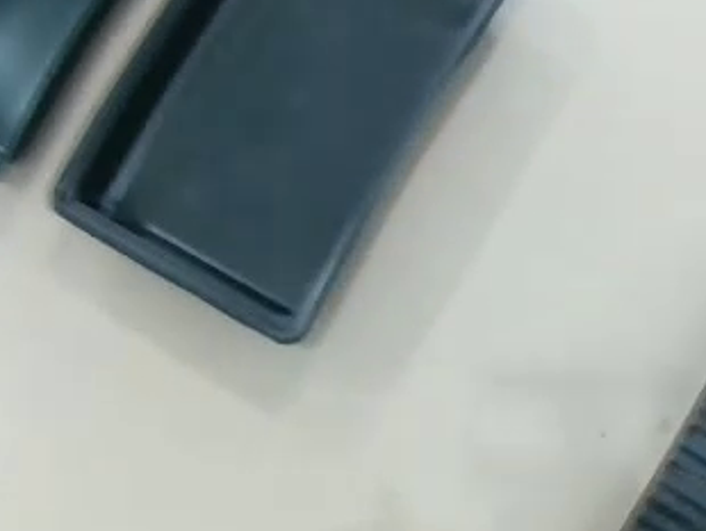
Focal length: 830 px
<question>The point at (304, 231) is how far from the camera? Answer in centimeters.</question>
<answer>Approx. 35.5 centimetres</answer>
<question>At what distance from the camera does the point at (620, 96) appear? Answer in centimeters.</question>
<answer>Approx. 34.2 centimetres</answer>
<question>Okay, the point at (19, 384) versus the point at (575, 336): which one's closer to the camera?</question>
<answer>The point at (575, 336)</answer>
<question>Let me know whether the point at (388, 363) is farther from the camera than 20 centimetres. Write 1 for yes and 0 for no.</question>
<answer>1</answer>
<question>How long would a straight line from the point at (304, 231) to the point at (575, 336) be? Answer in centimeters.</question>
<answer>Approx. 12.3 centimetres</answer>
<question>Camera-to-point at (256, 126) range? Answer in centimeters.</question>
<answer>Approx. 37.1 centimetres</answer>
<question>what is distance of the point at (349, 124) to the camera
Answer in centimeters.</question>
<answer>Approx. 36.1 centimetres</answer>
